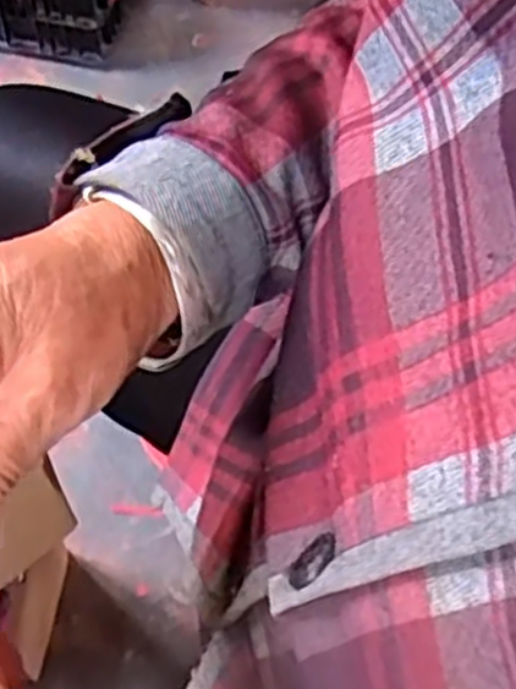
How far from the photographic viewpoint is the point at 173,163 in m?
0.29

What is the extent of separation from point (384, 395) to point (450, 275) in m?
0.03

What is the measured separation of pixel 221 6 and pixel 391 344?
0.92 meters

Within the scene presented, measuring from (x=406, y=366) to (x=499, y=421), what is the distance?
34 millimetres

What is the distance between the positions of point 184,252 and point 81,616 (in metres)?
0.55

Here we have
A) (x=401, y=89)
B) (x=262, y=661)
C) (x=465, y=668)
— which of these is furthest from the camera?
(x=262, y=661)

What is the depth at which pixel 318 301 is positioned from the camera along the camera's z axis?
27.5cm

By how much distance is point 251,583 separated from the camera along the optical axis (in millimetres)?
298

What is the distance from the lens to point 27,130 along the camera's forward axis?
1.627 feet

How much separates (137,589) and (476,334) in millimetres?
606

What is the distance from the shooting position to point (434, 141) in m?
0.26

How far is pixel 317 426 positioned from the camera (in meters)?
0.27

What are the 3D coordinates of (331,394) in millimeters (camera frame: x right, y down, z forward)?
(19, 13, 256)

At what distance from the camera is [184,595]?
2.533ft

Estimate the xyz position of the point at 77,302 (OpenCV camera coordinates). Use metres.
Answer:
(-0.051, -0.012, 0.251)

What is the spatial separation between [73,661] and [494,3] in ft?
2.12

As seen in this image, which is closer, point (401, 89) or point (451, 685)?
point (451, 685)

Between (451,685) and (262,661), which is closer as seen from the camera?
(451,685)

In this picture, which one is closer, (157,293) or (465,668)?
(465,668)

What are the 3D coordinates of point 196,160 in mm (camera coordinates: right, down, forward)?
(-20, -59, 288)

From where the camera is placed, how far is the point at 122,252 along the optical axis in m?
0.27

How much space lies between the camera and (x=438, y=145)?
0.837 ft

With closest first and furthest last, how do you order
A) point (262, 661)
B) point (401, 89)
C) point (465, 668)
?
point (465, 668), point (401, 89), point (262, 661)
